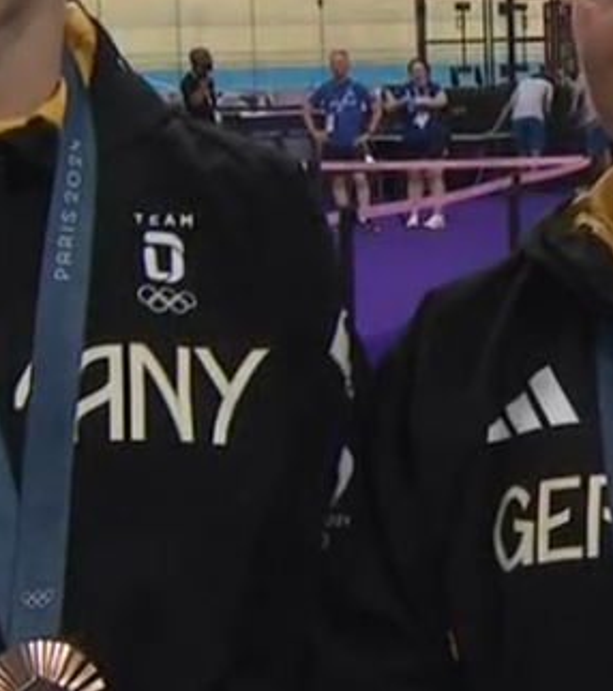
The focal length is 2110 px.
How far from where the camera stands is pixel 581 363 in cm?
193

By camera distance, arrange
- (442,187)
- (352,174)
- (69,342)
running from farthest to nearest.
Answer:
(442,187), (352,174), (69,342)

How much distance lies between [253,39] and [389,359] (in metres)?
15.2

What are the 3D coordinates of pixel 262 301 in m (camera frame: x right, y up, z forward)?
(-0.04, 0.04, 1.99)

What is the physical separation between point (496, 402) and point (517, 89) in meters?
13.9

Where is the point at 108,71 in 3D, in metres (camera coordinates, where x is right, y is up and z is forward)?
(-0.19, 0.26, 2.04)

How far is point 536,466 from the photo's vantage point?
1905 millimetres

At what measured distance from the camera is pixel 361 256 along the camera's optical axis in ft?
38.2

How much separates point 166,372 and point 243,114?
551 inches

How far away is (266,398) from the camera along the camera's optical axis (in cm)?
197

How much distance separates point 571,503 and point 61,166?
0.55 m

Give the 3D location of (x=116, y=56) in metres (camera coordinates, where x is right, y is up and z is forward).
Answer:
(-0.19, 0.28, 2.08)

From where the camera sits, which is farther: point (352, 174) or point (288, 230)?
point (352, 174)

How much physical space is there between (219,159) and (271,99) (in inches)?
580

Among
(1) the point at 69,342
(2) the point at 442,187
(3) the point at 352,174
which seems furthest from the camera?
(2) the point at 442,187

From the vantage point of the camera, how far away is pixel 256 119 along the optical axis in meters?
15.7

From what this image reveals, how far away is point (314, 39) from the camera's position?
17.5 meters

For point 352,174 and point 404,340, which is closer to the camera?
point 404,340

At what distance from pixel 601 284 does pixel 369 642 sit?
1.27 feet

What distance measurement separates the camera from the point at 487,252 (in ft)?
37.7

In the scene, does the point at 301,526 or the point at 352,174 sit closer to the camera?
the point at 301,526

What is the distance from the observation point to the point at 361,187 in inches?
546

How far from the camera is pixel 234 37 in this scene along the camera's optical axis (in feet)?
55.2
